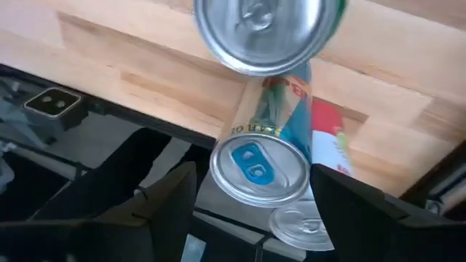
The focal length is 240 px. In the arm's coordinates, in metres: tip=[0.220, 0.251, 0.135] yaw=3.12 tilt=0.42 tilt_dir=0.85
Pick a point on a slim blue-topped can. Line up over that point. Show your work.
Slim blue-topped can: at (260, 171)
Going straight down, the gripper lands at: (264, 157)
Error right in the image ≈ -0.001 m
Error up in the image ≈ -0.008 m
Image right, in the arm's axes = (cos(yaw), sin(yaw)) = (cos(3.12), sin(3.12)) = (-1.000, 0.022)
Image up, in the arm's axes = (-sin(yaw), cos(yaw)) = (-0.022, -1.000)
Move = error right * image right + error up * image up = -0.001 * (-1.000, 0.022) + (-0.008) * (-0.022, -1.000) = (0.001, 0.008) m
New position = tip + move = (0.220, 0.251) + (0.001, 0.008) = (0.221, 0.259) m
Length of the move = sqrt(0.001^2 + 0.008^2) = 0.008 m
Lined up to begin with (within 0.02 m)? 0.008 < 0.02, so yes
